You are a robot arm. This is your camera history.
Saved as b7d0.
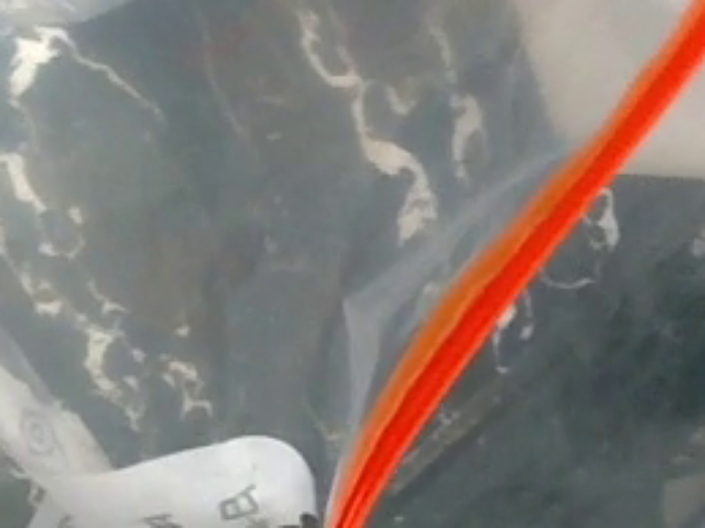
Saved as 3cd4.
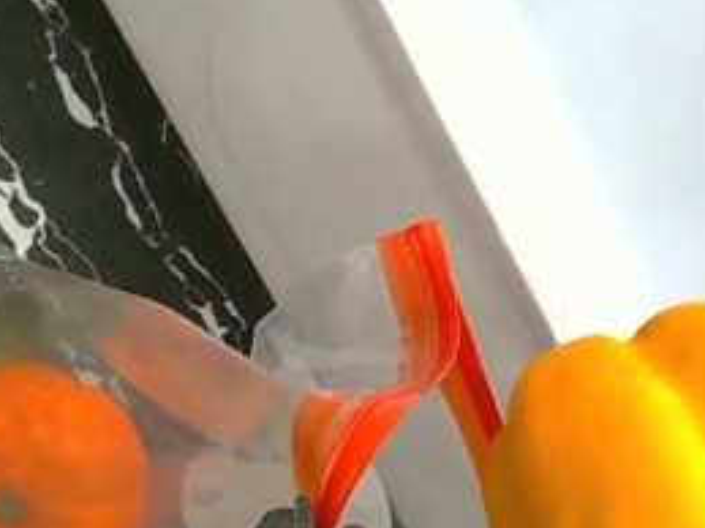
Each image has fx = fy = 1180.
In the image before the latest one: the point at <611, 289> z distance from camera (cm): 53.3
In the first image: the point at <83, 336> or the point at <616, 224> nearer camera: point at <83, 336>
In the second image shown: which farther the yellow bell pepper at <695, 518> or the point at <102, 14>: point at <102, 14>
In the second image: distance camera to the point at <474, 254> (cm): 39.7
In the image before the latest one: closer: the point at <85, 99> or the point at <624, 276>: point at <85, 99>
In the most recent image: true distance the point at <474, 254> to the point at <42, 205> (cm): 16.0
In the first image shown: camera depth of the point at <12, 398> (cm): 32.0
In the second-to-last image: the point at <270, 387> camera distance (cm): 34.4
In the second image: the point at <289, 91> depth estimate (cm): 42.2
